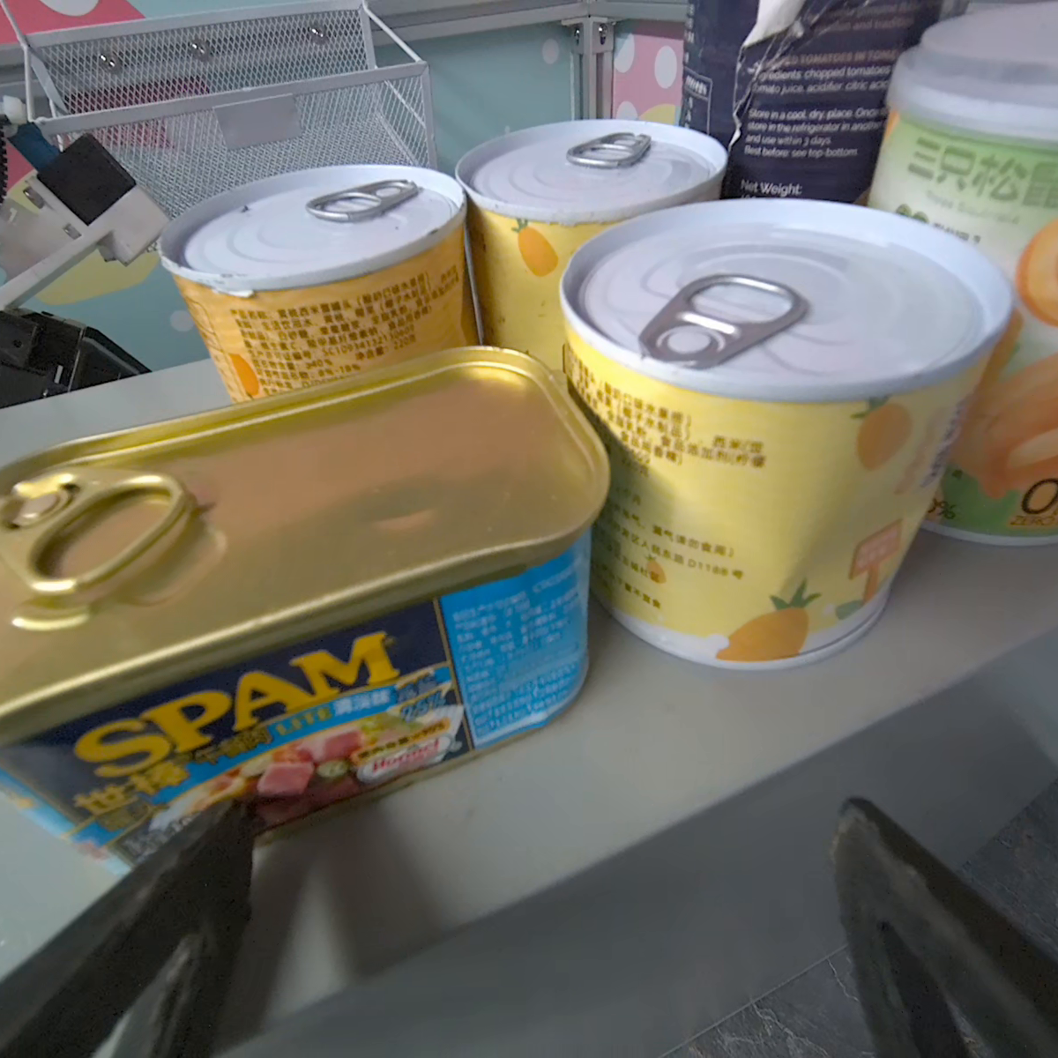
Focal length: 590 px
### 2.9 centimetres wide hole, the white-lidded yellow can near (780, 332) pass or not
no

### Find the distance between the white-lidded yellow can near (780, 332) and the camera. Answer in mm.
96 millimetres

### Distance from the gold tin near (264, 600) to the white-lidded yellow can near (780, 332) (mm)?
87 millimetres

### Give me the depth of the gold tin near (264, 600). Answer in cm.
7.8 centimetres

